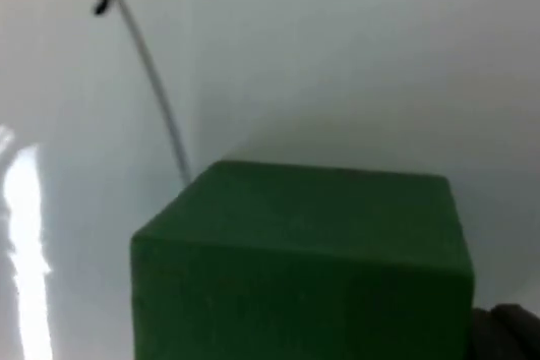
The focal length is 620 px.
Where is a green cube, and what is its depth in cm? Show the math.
Location: (302, 287)
Opposite edges: (132, 285), (473, 285)
Size in the image = 473 − 132 = 341 px
Real size ≈ 5.4 cm
Distance from the camera = focal length × real size / size in the image = 620 × 5.4 / 341 = 9.8 cm
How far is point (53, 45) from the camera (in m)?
0.148
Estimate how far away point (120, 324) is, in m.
0.163
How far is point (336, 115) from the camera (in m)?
0.136
